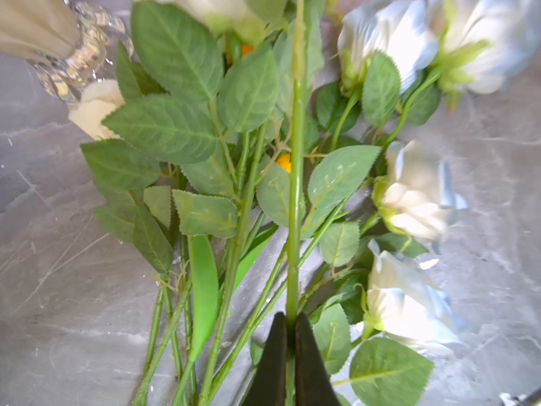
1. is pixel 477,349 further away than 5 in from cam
Yes
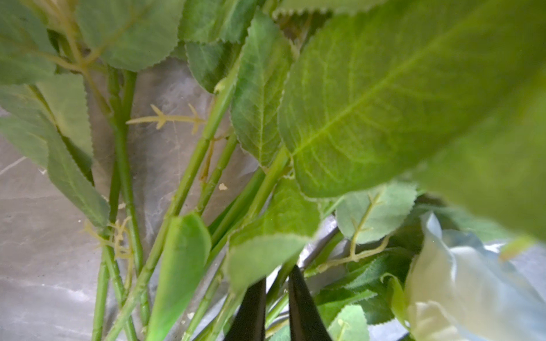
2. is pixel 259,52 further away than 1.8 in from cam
Yes
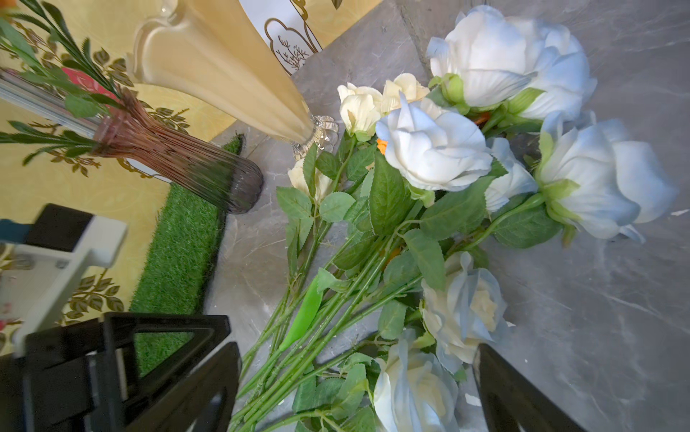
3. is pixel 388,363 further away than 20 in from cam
No
